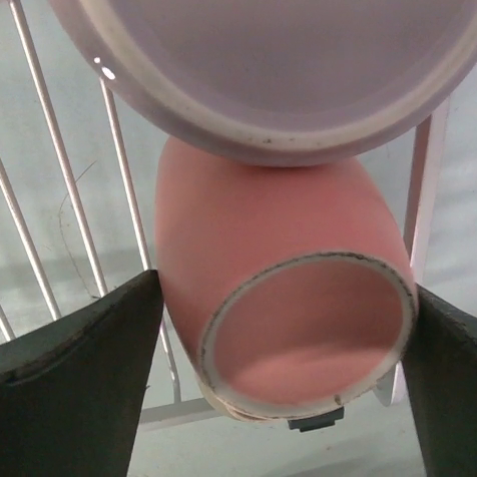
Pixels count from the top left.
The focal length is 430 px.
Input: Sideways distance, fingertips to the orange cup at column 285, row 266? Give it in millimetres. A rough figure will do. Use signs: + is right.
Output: +2
